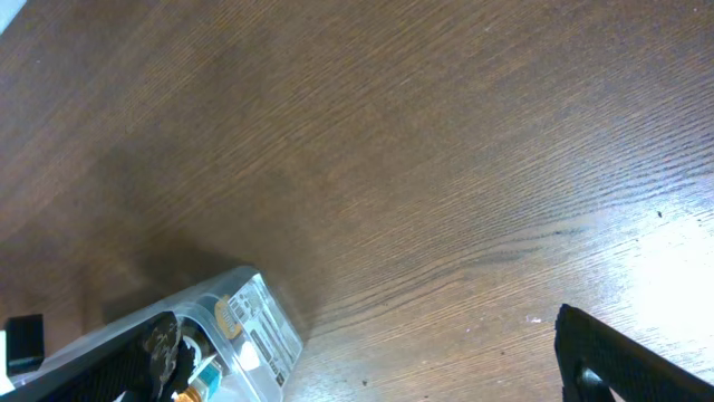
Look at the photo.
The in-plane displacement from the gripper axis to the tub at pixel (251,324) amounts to 8.8 centimetres to the left and 15.2 centimetres down.
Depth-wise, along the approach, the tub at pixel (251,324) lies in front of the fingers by 16.2 centimetres.
